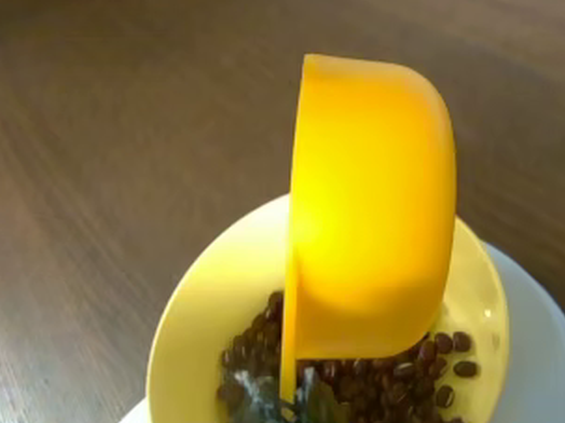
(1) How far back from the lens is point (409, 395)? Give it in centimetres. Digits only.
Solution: 20.6
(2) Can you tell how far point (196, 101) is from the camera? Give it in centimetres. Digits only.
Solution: 43.8
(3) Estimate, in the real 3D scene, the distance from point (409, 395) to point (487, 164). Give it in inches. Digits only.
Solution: 5.9
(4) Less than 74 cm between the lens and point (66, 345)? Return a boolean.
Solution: True
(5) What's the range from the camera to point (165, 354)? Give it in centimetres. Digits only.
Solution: 21.5
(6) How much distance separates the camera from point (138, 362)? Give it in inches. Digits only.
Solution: 12.6
